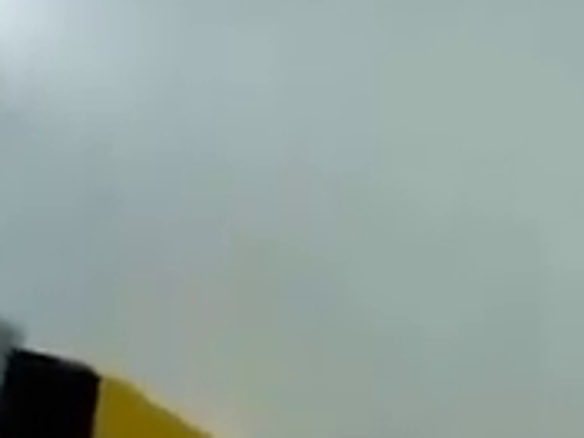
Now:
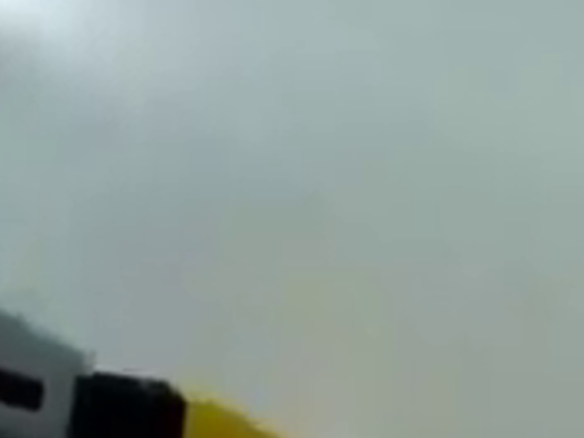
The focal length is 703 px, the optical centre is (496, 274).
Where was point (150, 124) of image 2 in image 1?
[92, 128]
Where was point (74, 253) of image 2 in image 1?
[14, 248]
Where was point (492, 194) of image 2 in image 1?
[392, 198]
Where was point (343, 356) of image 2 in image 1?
[252, 345]
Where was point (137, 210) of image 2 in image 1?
[75, 208]
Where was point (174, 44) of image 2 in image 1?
[118, 54]
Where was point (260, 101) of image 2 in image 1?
[193, 110]
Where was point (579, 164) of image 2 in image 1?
[470, 173]
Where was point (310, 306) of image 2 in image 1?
[225, 299]
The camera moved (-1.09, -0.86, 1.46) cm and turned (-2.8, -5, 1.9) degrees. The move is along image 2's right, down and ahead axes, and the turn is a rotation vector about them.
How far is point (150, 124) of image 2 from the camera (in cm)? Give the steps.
Same point in image 1: (92, 128)
Lens distortion: too large to triangulate
Estimated depth ≈ 24.0 cm
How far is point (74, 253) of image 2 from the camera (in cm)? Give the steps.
Same point in image 1: (14, 248)
Lens distortion: too large to triangulate
Estimated depth ≈ 24.4 cm
